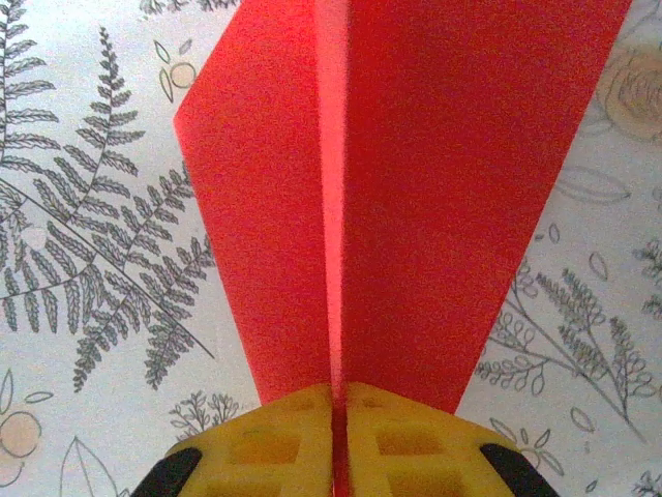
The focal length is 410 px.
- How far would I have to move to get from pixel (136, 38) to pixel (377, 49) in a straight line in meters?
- Roughly 0.07 m
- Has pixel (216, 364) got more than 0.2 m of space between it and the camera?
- No
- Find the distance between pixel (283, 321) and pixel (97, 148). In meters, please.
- Roughly 0.07 m
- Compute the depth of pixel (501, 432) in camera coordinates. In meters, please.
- Roughly 0.09 m
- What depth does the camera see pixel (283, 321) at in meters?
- Roughly 0.10 m
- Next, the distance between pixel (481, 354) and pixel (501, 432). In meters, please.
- Roughly 0.02 m
